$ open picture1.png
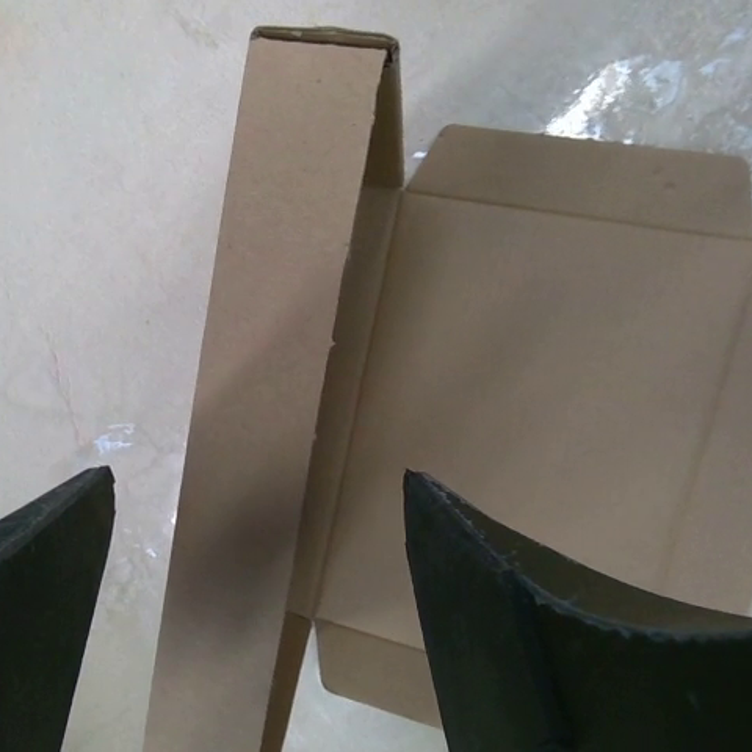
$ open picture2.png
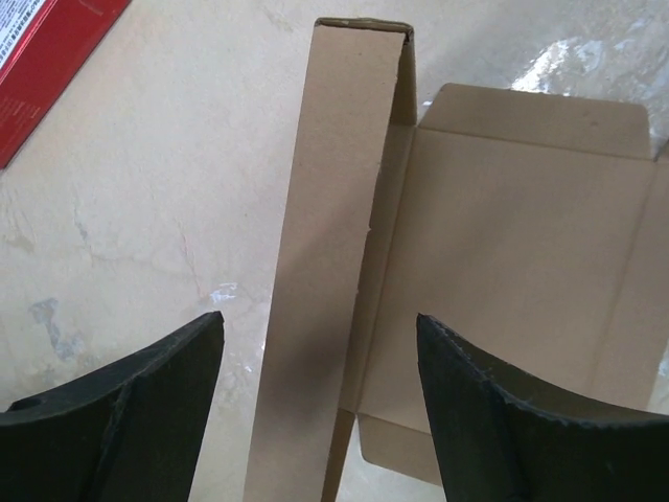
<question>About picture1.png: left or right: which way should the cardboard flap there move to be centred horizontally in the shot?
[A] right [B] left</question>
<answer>[B]</answer>
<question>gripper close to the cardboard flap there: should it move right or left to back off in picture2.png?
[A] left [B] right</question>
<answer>[A]</answer>
